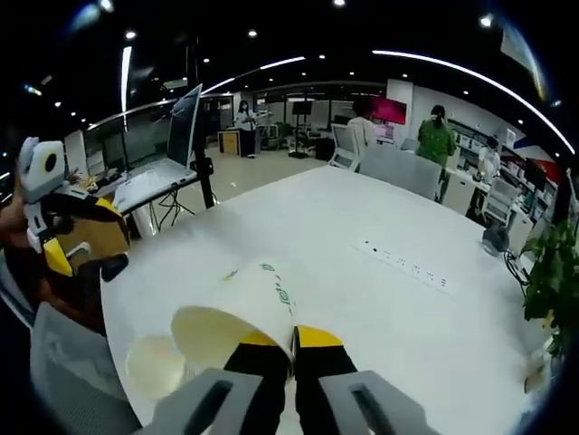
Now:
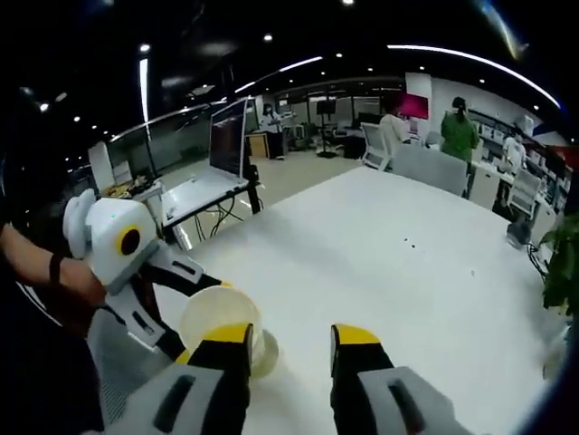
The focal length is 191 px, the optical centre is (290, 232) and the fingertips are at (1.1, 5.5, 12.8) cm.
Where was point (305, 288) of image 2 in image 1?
[244, 290]
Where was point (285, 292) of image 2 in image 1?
[221, 292]
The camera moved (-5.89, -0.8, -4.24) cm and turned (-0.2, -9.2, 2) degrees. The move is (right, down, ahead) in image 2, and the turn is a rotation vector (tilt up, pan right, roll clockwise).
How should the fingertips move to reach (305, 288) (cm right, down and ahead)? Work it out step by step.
In image 1: (244, 290)
Lens distortion: too large to triangulate
Depth by eye ≈ 38.8 cm
Right of the camera ≈ 3.2 cm
Down from the camera ≈ 11.8 cm
From the fingertips = (right, down, depth) − fingertips = (3.2, 11.8, 38.8) − (1.1, 5.5, 12.8) = (2.1, 6.3, 26.0) cm
Would closing now pinch that exact spot? no
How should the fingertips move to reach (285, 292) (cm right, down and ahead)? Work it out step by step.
In image 1: (221, 292)
Lens distortion: too large to triangulate
Depth by eye ≈ 38.6 cm
Right of the camera ≈ -1.0 cm
Down from the camera ≈ 12.5 cm
From the fingertips = (right, down, depth) − fingertips = (-1.0, 12.5, 38.6) − (1.1, 5.5, 12.8) = (-2.1, 7.0, 25.8) cm
Would closing now pinch that exact spot? no
